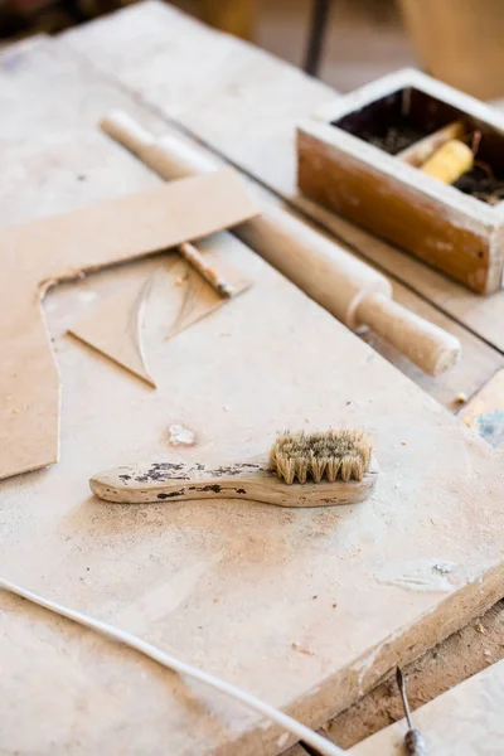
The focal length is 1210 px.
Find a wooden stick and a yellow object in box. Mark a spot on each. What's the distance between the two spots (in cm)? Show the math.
Wooden stick: pixel (304, 256), depth: about 104.1 cm
Yellow object in box: pixel (450, 161), depth: about 107.5 cm
Offset across the image: about 15.8 cm
Depth offset = 107.5 - 104.1 = 3.4 cm
Total distance = sqrt(offset across the image^2 + depth offset^2) = sqrt(15.8^2 + 3.4^2) = 16.2 cm
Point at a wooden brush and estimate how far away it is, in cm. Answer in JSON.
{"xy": [258, 475], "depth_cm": 85.0}
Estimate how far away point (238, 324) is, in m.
0.987
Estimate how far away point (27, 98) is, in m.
1.317
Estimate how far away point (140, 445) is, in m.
0.902
